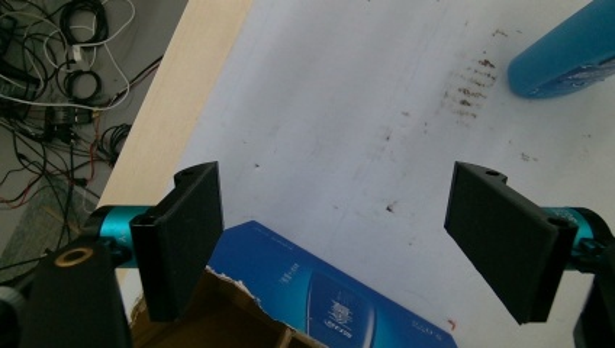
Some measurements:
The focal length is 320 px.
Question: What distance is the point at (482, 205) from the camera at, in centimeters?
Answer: approximately 9.2 centimeters

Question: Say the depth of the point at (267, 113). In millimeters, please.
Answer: approximately 364 millimeters

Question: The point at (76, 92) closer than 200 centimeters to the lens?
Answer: yep

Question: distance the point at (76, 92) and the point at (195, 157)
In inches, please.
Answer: approximately 44.8 inches

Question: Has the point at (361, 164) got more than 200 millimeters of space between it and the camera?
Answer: yep

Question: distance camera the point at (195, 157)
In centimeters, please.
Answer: approximately 37.9 centimeters

